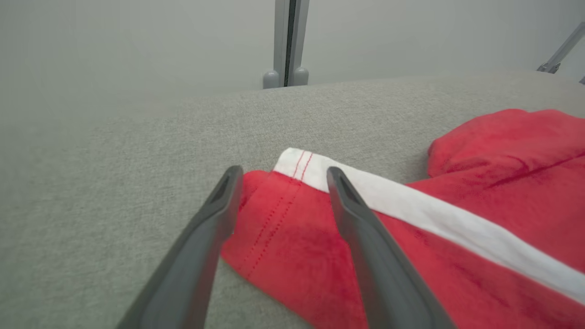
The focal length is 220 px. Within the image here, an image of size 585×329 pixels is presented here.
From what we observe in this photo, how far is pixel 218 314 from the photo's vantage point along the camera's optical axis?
0.335ft

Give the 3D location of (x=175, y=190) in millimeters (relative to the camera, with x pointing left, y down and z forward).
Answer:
(79, 23, 150)

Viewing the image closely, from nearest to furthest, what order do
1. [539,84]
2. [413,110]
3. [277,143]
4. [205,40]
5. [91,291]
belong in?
[91,291], [277,143], [413,110], [539,84], [205,40]

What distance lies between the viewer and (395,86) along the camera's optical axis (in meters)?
0.266

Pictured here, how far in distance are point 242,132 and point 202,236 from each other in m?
0.136

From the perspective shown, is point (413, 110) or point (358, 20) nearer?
point (413, 110)

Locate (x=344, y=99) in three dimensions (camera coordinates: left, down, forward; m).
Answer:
(-0.055, -0.062, 0.240)

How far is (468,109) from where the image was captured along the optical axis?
9.08 inches

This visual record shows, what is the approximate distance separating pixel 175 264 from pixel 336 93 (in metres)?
0.228

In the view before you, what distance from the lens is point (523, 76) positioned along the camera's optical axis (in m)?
0.323

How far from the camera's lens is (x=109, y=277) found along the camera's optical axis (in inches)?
4.34

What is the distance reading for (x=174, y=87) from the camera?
1.533 ft

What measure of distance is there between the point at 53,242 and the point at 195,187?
0.083 m

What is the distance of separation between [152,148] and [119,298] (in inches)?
4.27

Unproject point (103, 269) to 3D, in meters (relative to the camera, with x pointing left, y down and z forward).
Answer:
(0.100, 0.059, 0.113)

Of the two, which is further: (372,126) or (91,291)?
(372,126)

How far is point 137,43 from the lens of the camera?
39.0 centimetres

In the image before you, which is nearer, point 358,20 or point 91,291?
point 91,291

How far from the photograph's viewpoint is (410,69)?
1.989 ft

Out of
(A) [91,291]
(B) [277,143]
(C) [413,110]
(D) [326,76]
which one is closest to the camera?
(A) [91,291]

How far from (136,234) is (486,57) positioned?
89.6 centimetres

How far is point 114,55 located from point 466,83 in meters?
0.567

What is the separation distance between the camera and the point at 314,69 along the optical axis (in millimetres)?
540
